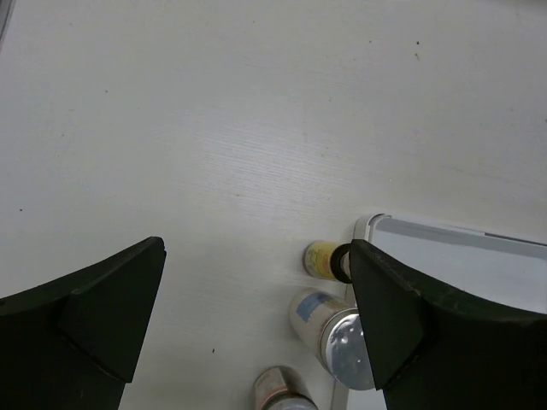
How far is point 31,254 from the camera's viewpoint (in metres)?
0.366

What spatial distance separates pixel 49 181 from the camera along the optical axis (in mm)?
377

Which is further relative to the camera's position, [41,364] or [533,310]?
[533,310]

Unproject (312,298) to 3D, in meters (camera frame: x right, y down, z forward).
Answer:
(0.046, 0.092, 0.342)

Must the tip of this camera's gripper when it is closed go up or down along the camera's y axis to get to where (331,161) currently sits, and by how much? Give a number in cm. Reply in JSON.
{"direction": "up", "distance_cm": 7.6}

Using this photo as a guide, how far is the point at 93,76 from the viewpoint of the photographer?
0.397m

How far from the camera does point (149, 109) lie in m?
0.399

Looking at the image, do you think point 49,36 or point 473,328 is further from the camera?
point 49,36

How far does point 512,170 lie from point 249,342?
0.409m

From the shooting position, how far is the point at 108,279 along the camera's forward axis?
10.1 centimetres

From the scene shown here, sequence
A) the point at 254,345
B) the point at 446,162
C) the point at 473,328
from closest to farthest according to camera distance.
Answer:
the point at 473,328, the point at 254,345, the point at 446,162

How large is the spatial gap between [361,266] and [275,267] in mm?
272

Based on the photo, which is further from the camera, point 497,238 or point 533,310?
point 533,310

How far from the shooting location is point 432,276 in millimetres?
408

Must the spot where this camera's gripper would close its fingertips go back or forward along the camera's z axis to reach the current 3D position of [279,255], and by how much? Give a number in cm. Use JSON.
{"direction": "forward", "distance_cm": 24.8}

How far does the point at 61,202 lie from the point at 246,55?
28.2cm

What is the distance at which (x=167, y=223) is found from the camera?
387mm

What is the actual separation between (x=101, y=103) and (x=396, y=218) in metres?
0.365

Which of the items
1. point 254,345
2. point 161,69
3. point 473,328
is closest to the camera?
point 473,328

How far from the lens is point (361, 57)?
17.31 inches

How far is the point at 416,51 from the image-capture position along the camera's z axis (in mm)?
450

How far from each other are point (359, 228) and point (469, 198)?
165 millimetres

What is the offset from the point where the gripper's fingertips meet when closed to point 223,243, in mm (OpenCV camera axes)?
(-45, 24, 242)

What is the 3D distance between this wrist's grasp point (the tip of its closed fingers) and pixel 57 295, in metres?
0.082

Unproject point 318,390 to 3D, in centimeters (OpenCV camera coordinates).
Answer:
(5.9, 21.1, 38.5)

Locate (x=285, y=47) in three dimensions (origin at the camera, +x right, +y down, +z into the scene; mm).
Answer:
(24, -207, 429)

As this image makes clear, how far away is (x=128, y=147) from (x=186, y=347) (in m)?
0.239
